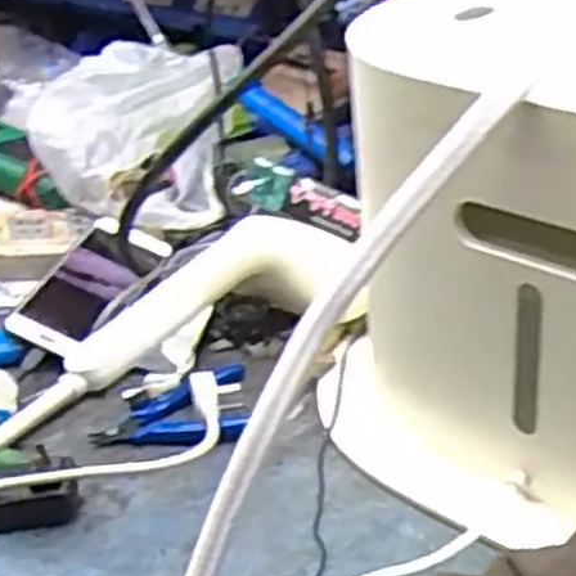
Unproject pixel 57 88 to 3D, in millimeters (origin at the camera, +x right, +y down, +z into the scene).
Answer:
(-215, -185, 964)

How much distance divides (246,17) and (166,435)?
55.3 cm

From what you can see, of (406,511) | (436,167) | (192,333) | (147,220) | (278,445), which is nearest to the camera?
(436,167)

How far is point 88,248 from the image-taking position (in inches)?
35.65

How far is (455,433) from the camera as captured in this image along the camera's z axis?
66.8 cm

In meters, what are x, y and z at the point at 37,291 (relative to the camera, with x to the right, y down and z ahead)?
(-0.217, 0.004, 0.884)

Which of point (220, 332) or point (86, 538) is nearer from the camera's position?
point (86, 538)

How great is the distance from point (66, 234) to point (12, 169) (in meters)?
0.130

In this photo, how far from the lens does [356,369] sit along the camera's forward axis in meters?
0.813

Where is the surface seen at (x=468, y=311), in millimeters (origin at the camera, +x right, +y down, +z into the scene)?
(109, 14, 603)

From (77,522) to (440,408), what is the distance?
25.2 centimetres

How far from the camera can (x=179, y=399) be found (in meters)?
0.754

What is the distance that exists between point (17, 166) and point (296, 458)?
1.539 feet

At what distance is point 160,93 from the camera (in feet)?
3.294

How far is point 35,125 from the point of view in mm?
964

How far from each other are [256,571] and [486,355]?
19.5 centimetres

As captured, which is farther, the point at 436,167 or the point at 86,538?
the point at 86,538

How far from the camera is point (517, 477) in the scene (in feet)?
2.012

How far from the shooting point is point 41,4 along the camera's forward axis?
130.7 cm

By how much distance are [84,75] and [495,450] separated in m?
0.565

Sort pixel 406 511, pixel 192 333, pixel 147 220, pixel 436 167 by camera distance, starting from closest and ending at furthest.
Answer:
1. pixel 436 167
2. pixel 406 511
3. pixel 192 333
4. pixel 147 220

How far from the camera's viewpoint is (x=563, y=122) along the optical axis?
48.1cm

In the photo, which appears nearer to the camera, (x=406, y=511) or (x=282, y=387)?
(x=282, y=387)
